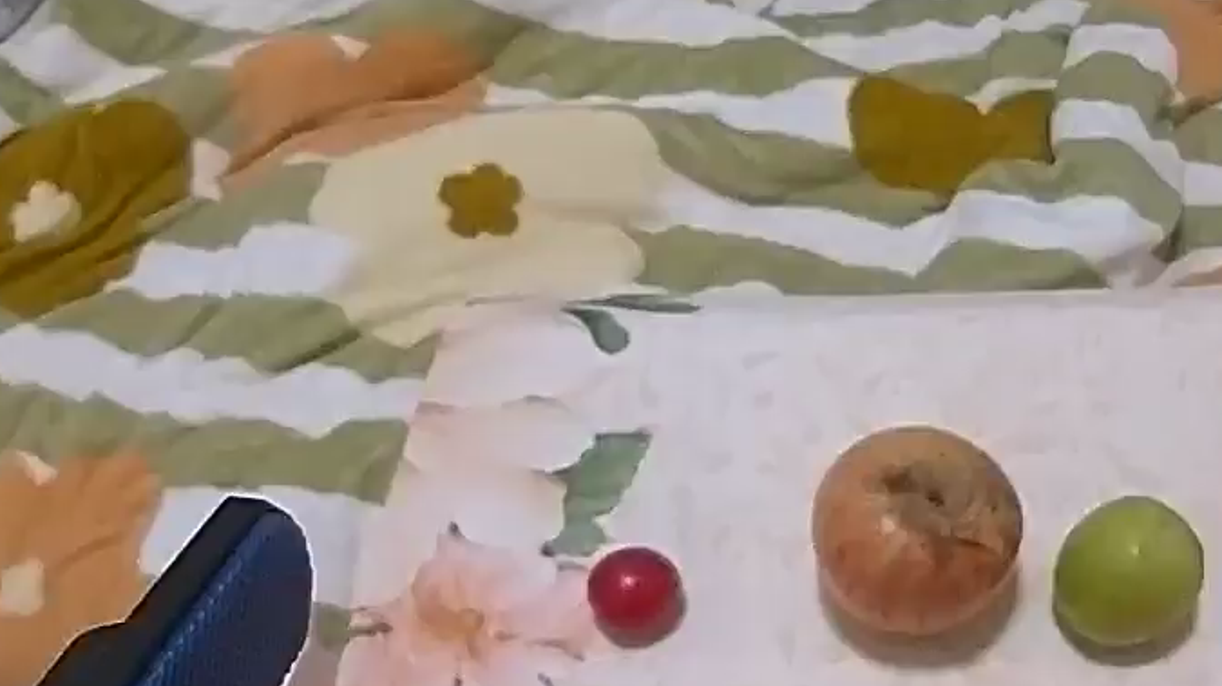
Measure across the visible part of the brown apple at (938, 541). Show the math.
Real size ≈ 6.9 cm
Edge pixels: (811, 541), (1021, 541)
Size in the image = 1021 - 811 = 210 px
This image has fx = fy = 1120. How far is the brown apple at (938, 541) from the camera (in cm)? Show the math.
Distance from the camera = focal length × real size / size in the image = 1120 × 6.9 / 210 = 36.8 cm
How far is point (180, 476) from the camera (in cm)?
66.6
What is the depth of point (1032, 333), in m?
0.491
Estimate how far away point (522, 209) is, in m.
0.849
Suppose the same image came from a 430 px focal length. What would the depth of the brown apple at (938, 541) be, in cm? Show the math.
Distance from the camera = focal length × real size / size in the image = 430 × 6.9 / 210 = 14.1 cm
